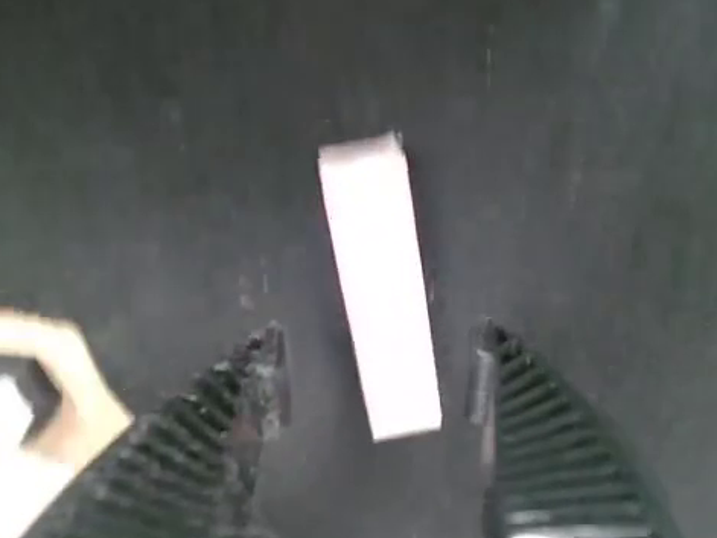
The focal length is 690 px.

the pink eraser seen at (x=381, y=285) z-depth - 15.0 centimeters
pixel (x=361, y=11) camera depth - 13.2 centimeters
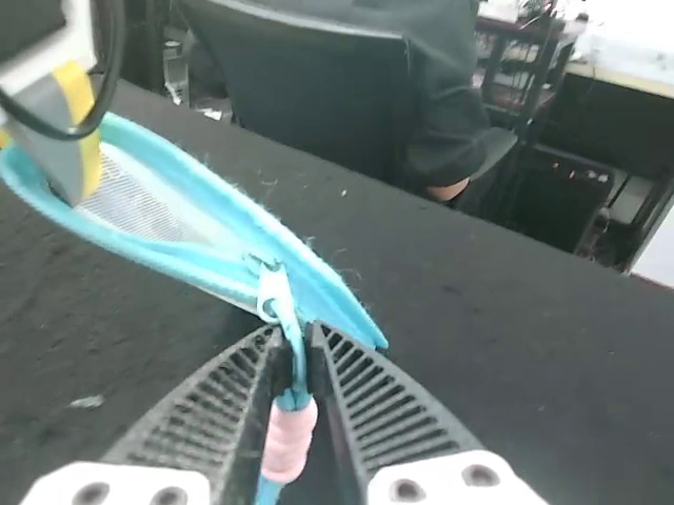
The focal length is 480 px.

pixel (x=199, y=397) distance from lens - 9.9 centimeters
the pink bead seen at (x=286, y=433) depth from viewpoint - 14.1 centimeters
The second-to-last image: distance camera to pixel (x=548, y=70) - 14.0 centimeters
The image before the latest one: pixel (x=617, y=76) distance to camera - 14.2 centimeters
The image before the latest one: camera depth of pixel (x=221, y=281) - 15.1 centimeters
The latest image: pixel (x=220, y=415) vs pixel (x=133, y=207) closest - Pixel (x=220, y=415)
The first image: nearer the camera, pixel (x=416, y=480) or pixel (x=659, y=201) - Pixel (x=659, y=201)
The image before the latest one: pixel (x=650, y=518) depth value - 8.5 centimeters
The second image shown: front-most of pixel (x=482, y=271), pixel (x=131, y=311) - Pixel (x=131, y=311)
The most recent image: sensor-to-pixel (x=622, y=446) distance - 27.7 centimeters
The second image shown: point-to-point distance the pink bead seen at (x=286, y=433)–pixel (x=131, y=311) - 21.8 centimeters
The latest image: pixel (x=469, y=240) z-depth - 43.0 centimeters
